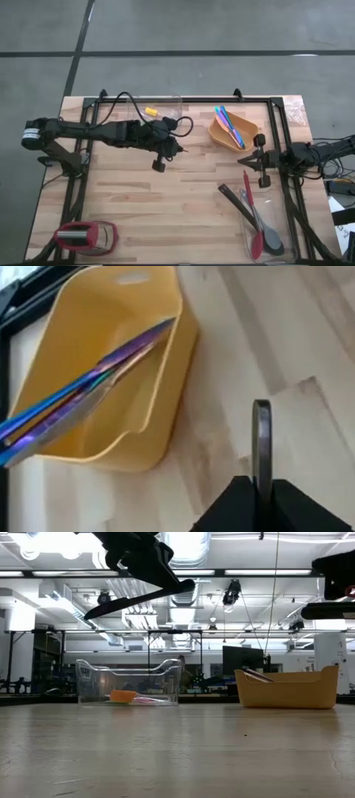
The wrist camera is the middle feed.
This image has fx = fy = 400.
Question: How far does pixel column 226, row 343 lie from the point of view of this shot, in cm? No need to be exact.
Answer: 42cm

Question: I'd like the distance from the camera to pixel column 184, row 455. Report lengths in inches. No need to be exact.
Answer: 15in

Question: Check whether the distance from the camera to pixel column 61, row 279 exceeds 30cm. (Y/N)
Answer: Y

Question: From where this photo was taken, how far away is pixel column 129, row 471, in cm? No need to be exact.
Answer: 41cm

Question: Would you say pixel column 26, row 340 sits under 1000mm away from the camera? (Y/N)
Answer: Y

